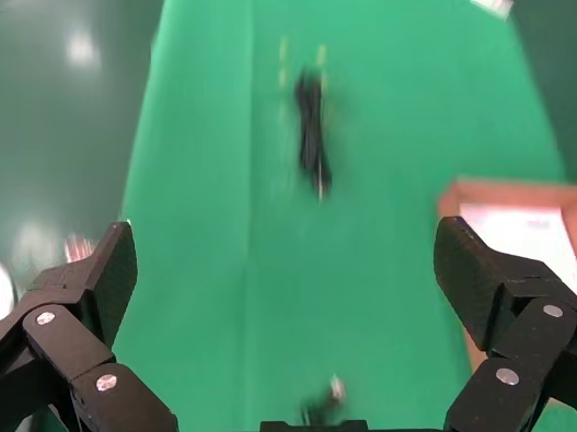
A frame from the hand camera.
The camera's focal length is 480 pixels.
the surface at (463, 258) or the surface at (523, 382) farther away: surface at (463, 258)
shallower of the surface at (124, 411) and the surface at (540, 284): surface at (124, 411)
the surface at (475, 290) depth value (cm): 12.9
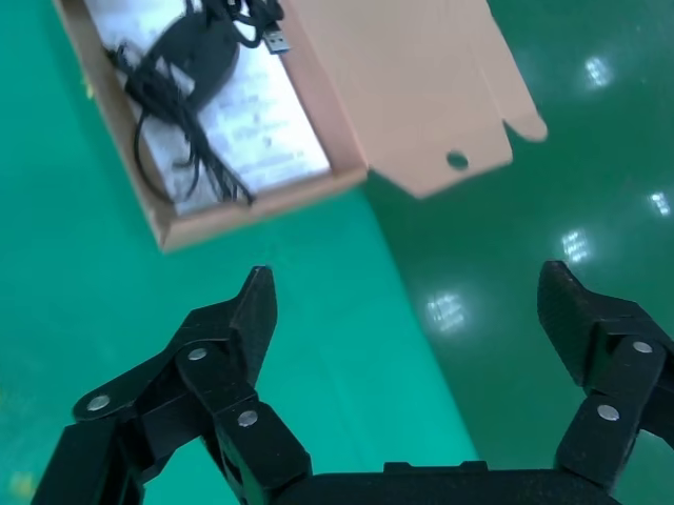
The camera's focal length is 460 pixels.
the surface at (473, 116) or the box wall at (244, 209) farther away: surface at (473, 116)
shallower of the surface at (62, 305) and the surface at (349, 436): surface at (62, 305)
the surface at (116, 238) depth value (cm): 36.7
